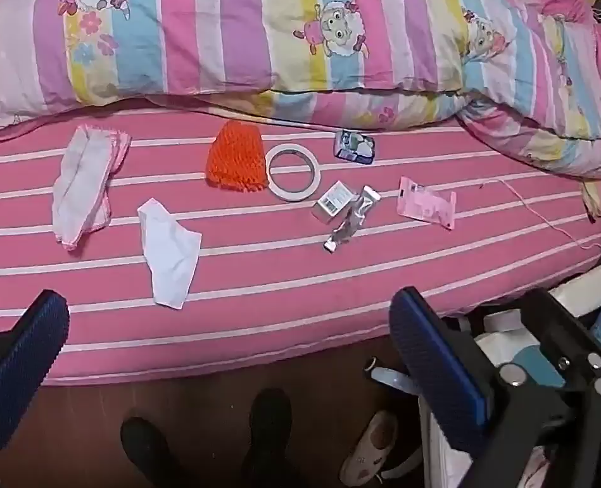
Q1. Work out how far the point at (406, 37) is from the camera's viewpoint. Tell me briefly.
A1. It's 24.3 inches away.

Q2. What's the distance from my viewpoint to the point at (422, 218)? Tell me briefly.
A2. The camera is 28.6 inches from the point at (422, 218).

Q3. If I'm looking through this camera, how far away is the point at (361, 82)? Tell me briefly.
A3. Around 25.1 inches.

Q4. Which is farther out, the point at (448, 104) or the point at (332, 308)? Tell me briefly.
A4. That would be the point at (448, 104).

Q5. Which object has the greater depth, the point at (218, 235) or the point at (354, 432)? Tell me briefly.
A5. The point at (354, 432).

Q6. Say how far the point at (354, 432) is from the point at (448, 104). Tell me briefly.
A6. 36.8 inches or so.

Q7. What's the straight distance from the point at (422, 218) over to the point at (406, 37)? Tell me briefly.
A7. About 13.2 inches.

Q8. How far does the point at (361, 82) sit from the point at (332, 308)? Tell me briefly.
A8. My estimate is 15.2 inches.

